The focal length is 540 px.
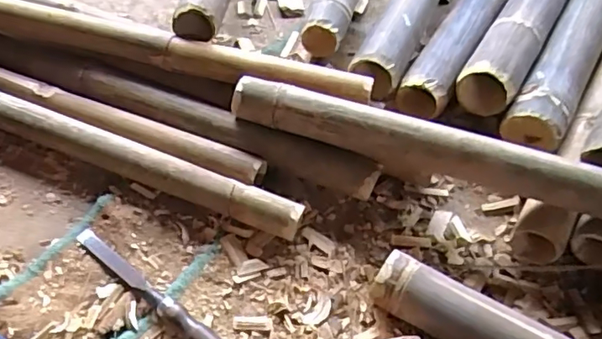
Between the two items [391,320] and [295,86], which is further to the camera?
[295,86]

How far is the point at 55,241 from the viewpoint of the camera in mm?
592

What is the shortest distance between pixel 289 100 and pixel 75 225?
0.283 meters

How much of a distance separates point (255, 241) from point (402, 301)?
0.172 meters

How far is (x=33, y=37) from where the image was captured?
27.10 inches

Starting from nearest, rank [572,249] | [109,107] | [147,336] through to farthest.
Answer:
[147,336] → [572,249] → [109,107]

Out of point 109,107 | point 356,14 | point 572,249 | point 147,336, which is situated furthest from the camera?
point 356,14

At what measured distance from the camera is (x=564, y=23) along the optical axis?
0.752 metres

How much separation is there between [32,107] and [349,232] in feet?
1.363

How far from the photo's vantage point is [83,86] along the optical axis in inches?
26.82

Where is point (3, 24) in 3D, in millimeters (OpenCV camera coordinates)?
(-390, -189, 686)

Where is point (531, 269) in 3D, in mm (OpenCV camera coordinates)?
(249, 109, 606)

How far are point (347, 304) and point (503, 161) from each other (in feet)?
0.715

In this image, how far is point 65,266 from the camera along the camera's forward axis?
1.893 feet

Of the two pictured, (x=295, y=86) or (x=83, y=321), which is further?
(x=295, y=86)

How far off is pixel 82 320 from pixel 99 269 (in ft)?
0.189

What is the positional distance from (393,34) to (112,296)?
18.34 inches

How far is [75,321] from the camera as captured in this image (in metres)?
0.538

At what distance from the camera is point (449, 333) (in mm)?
529

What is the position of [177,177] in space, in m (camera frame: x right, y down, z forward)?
(-0.140, 0.009, 0.602)

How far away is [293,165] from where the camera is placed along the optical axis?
2.133 ft

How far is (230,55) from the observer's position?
668mm

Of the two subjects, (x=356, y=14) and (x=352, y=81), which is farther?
(x=356, y=14)
